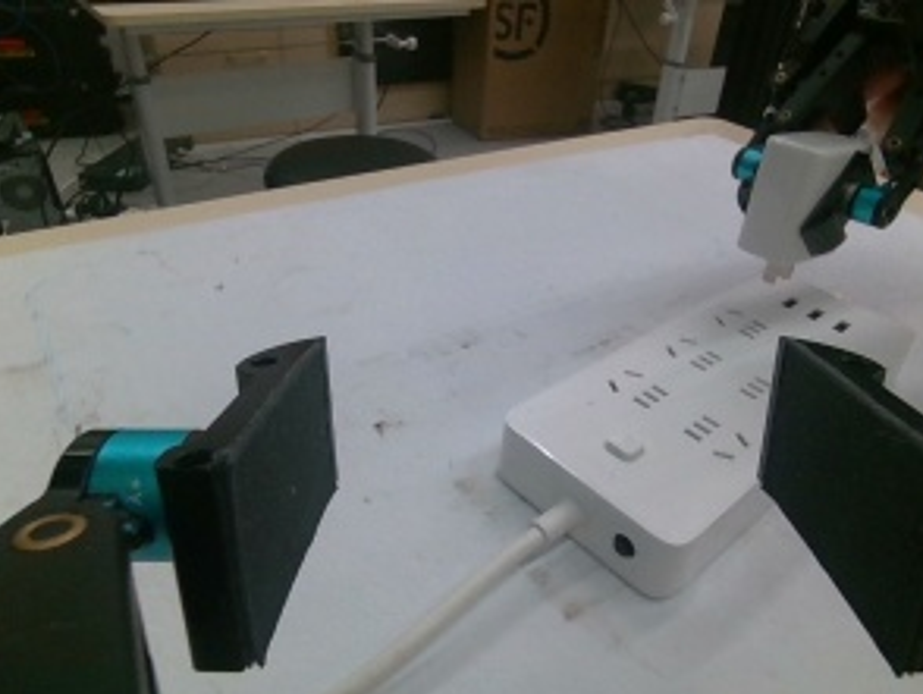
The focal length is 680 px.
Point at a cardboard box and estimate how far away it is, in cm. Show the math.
Pixel: (528, 42)
Opposite edges: (453, 69), (598, 69)
Size in the image = 598 - 453 = 145 px
Physical size ≈ 58.4 cm
Depth = focal length * physical size / size in the image = 680 * 58.4 / 145 = 273.9 cm
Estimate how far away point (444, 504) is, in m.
0.270
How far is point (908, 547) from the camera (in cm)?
7.5
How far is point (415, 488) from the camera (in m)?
0.276
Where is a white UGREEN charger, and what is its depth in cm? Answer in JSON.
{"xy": [635, 441], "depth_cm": 25.7}
